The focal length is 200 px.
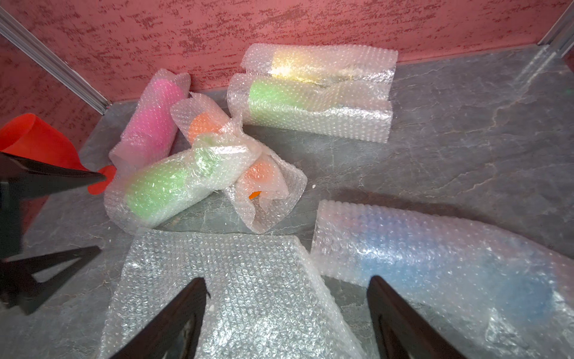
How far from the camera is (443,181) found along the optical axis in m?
0.32

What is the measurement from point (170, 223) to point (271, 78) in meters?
0.33

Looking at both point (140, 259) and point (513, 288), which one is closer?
point (513, 288)

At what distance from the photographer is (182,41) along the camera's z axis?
1.589ft

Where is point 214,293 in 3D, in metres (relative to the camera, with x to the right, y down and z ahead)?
(-0.105, 0.168, 0.309)

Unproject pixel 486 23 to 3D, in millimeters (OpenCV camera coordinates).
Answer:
(405, -283, 399)

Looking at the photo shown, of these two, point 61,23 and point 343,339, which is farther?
point 61,23

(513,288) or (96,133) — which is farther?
(96,133)

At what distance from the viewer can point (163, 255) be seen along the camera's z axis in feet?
1.17

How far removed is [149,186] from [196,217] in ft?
0.32

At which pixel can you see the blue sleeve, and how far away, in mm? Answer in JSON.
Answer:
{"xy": [434, 248], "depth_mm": 206}

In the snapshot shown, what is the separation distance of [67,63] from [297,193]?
0.77 m

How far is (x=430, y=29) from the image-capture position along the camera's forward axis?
0.42m

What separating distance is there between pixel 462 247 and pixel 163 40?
667 mm

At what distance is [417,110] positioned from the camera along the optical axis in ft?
1.27

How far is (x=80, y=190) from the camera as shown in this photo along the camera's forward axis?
48.9 cm

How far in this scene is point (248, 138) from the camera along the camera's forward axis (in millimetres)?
315

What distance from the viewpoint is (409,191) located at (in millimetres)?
321
